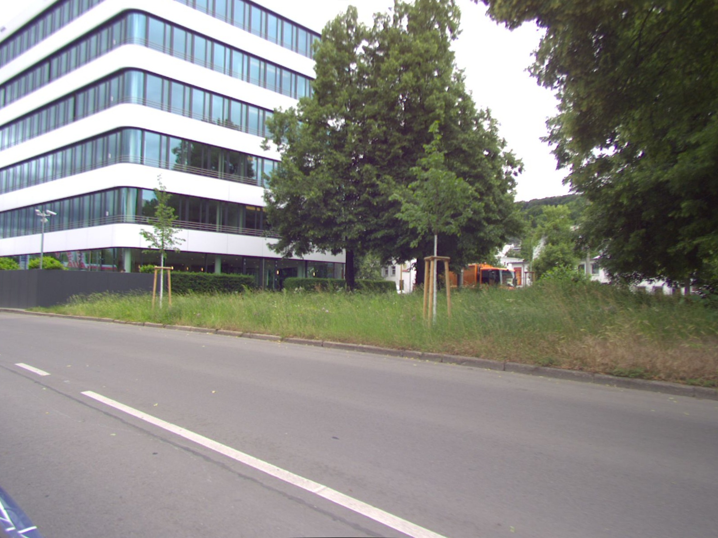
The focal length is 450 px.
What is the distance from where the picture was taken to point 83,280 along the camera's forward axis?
70.8 feet

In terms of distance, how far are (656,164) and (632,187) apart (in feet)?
2.66

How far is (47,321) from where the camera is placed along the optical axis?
1653 centimetres

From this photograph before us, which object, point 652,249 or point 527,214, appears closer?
point 652,249

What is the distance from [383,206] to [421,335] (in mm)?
11721

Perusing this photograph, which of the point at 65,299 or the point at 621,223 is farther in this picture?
the point at 65,299

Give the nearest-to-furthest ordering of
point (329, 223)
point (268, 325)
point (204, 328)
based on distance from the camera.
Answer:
point (268, 325) < point (204, 328) < point (329, 223)

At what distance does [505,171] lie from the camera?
24.6 meters

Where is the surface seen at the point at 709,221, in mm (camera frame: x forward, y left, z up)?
(12059, -9210, 1213)

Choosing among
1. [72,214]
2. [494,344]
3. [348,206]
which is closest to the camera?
[494,344]

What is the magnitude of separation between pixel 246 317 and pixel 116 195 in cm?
1942

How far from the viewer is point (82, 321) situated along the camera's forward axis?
16573 millimetres

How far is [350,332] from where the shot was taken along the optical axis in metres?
9.67

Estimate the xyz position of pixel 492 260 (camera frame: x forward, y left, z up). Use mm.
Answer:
(29209, -8603, 541)

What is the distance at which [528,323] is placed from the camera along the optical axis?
8144 millimetres

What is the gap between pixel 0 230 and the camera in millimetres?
36200

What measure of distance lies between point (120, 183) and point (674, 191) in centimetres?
2703

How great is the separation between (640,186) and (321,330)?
1022 centimetres

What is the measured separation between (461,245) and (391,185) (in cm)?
683

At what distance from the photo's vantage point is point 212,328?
41.1 ft

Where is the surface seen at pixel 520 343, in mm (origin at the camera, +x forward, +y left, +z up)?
(7737, -2749, -1244)

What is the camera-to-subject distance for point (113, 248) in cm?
2645

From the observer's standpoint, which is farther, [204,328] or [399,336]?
[204,328]
